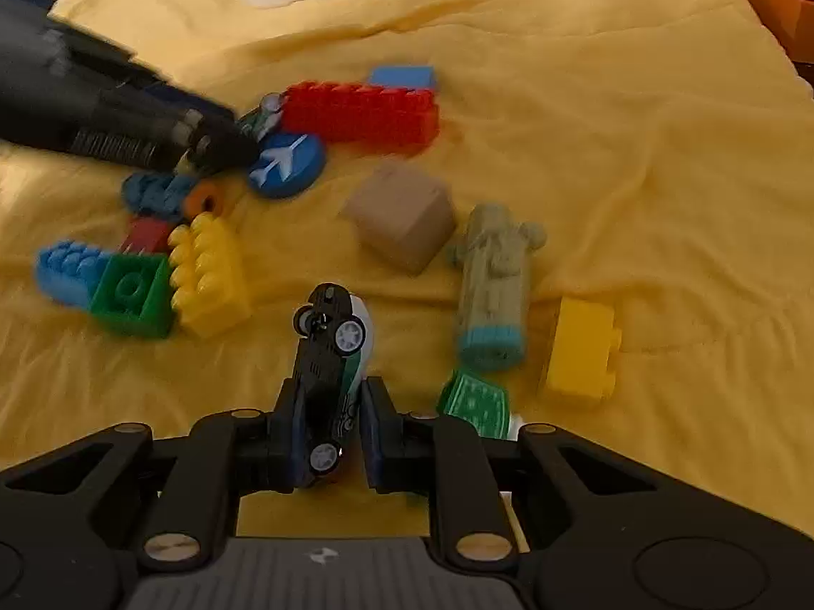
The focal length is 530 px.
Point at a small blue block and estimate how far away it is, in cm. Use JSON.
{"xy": [403, 77], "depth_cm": 25.2}
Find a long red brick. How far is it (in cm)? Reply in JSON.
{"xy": [359, 116], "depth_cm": 23.9}
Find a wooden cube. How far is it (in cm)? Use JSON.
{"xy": [401, 216], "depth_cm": 18.6}
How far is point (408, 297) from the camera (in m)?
0.20
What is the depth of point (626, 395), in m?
0.15
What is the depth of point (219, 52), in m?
0.33
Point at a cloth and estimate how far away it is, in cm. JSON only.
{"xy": [658, 132], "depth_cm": 19.5}
